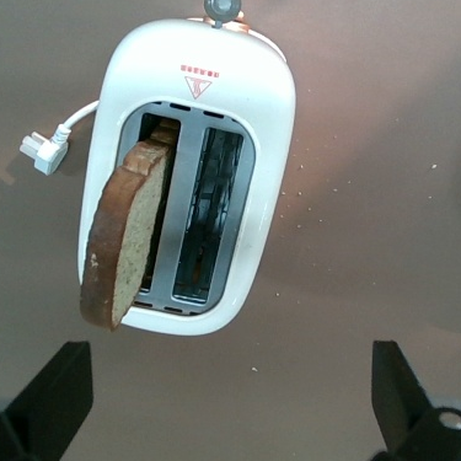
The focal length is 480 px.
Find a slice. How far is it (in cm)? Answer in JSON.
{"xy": [124, 228], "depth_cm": 25.3}
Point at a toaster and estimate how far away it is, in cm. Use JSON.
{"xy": [192, 117], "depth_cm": 30.6}
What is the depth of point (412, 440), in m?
0.099
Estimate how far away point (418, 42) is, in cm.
45.1
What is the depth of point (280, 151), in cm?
31.6
